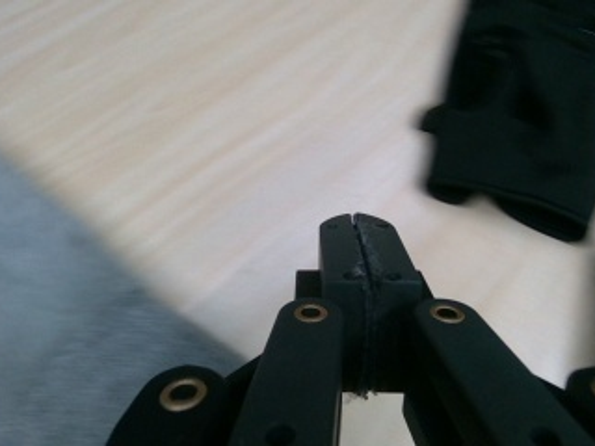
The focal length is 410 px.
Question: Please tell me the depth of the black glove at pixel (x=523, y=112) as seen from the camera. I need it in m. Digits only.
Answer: 0.205

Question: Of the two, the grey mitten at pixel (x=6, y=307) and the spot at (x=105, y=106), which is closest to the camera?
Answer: grey mitten at pixel (x=6, y=307)

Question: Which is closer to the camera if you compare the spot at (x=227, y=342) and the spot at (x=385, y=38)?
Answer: spot at (x=227, y=342)

